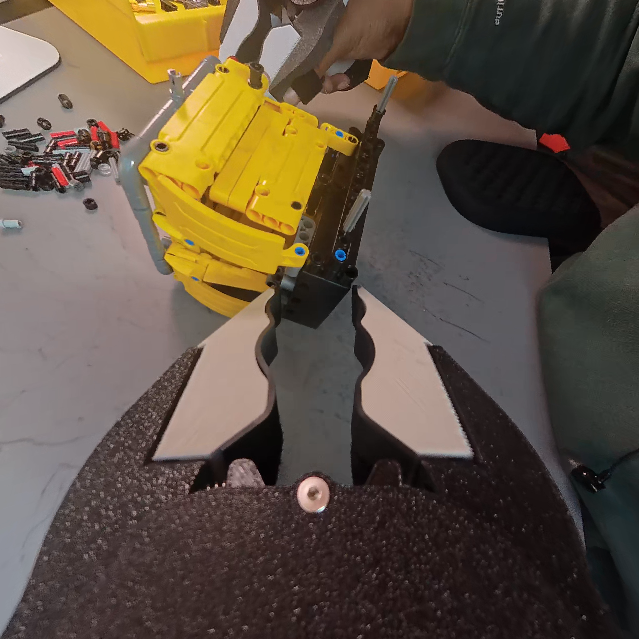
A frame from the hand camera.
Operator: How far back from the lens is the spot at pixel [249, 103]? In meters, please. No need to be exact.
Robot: 0.13m
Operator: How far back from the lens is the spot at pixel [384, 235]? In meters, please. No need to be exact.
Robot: 0.25m
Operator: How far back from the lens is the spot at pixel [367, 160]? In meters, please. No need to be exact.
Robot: 0.14m
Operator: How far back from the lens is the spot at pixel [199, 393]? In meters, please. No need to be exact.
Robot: 0.08m
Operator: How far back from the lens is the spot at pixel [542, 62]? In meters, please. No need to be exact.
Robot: 0.25m
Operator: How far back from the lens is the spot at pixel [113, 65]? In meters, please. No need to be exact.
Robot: 0.27m
